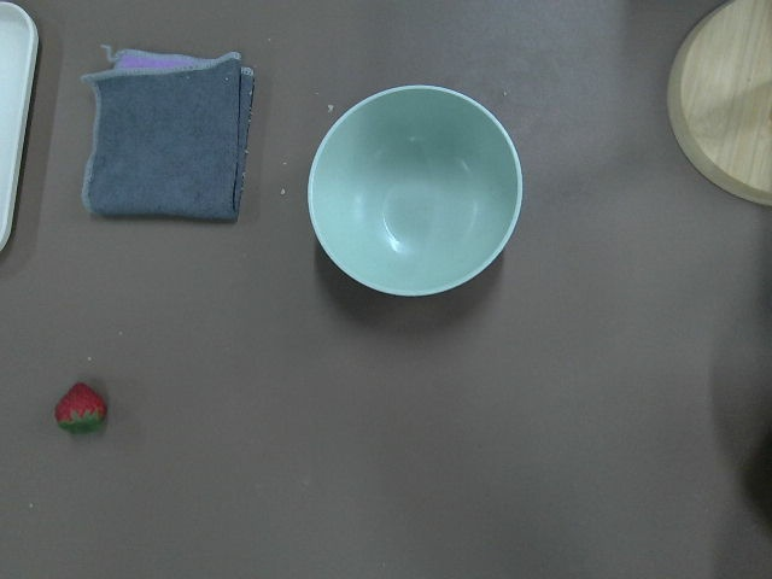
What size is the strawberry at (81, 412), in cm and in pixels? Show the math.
Actual size ~ 3.2 cm
Opposite edges: (63, 397), (98, 427)
Size in the image = sqrt((98 - 63)**2 + (427 - 397)**2) = 46 px
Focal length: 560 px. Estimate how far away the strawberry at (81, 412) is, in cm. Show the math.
Depth = focal length * actual size / size in the image = 560 * 3.2 / 46 = 39.0 cm
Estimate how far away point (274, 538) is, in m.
0.394
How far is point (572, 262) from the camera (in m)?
0.385
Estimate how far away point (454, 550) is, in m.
0.376
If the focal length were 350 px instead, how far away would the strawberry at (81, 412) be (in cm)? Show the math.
Depth = focal length * actual size / size in the image = 350 * 3.2 / 46 = 24.3 cm
